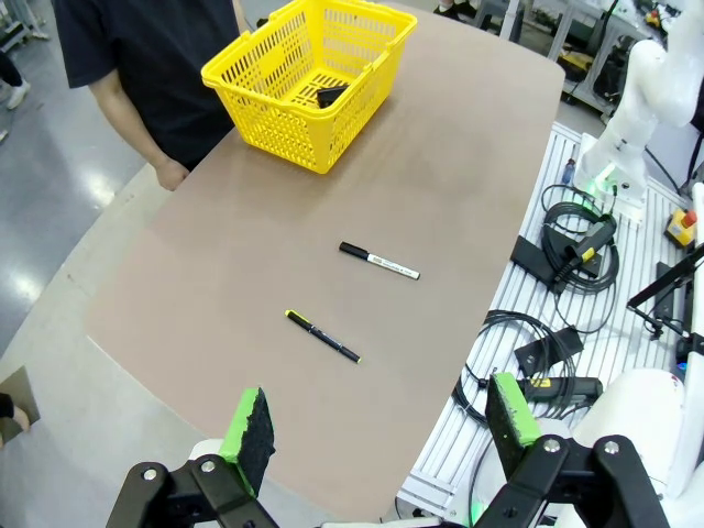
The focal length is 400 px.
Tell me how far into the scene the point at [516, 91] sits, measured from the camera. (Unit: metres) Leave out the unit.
0.843

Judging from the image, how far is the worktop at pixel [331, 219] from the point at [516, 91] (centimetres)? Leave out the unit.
57.8

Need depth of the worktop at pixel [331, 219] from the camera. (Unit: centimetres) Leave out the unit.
67.5

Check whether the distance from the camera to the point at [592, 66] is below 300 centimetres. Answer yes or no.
yes

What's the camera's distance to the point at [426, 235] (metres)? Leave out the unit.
0.663

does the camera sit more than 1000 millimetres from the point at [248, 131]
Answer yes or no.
no

